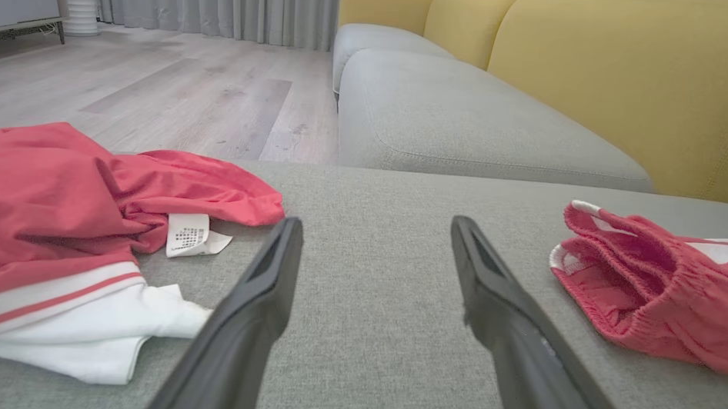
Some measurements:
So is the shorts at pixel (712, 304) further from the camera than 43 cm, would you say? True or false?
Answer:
False
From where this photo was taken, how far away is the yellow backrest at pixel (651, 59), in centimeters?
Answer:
About 75.2 cm.
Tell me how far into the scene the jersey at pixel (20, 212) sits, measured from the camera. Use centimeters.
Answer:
I'd estimate 18.0 cm.
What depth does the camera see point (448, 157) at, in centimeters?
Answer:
That's 60.0 cm.
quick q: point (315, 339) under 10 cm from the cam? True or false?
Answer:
False
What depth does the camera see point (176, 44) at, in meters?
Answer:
Estimated at 2.747 m.
